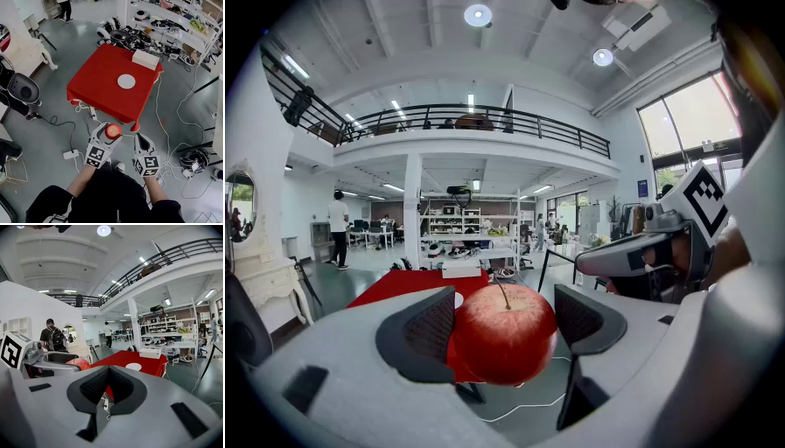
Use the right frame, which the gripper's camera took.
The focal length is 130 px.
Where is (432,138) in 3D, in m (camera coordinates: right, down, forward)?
(-1.407, -1.631, 2.120)

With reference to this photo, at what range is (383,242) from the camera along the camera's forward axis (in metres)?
4.527

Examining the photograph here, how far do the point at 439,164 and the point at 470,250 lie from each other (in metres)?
2.624

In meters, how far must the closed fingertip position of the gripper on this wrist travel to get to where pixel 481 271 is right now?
0.901

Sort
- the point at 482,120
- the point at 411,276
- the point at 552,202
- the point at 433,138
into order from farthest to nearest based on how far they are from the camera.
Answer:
the point at 552,202, the point at 482,120, the point at 433,138, the point at 411,276

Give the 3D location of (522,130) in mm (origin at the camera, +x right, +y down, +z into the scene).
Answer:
(393, -2168, 2736)

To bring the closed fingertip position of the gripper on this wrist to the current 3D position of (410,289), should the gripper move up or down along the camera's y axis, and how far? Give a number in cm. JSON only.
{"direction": "down", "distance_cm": 32.1}

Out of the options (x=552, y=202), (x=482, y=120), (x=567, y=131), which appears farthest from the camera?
(x=552, y=202)

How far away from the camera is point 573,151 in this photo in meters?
2.772

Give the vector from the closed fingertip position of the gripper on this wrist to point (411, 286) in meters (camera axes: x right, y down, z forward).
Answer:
(-0.549, 0.318, 0.516)

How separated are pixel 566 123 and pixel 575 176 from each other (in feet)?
6.122

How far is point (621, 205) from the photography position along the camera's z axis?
3202mm

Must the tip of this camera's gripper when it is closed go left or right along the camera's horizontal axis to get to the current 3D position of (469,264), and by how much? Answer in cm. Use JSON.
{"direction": "left", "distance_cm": 24.9}

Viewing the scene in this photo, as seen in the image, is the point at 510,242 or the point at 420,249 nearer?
the point at 420,249

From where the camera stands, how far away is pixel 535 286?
81.80 inches

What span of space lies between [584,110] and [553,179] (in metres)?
2.835

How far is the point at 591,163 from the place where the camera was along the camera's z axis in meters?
3.000

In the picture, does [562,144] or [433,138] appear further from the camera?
[562,144]

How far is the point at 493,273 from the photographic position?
2275 mm

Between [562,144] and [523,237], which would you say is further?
[523,237]

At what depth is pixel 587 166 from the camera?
9.714 ft

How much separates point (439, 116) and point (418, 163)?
1523mm

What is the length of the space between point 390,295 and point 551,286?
7.470 feet

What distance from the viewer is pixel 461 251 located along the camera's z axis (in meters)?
2.540

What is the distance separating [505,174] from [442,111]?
2.738 metres

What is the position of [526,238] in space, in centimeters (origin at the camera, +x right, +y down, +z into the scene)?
(63.5, 48.1, 393.3)

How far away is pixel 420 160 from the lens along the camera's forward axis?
2.252 m
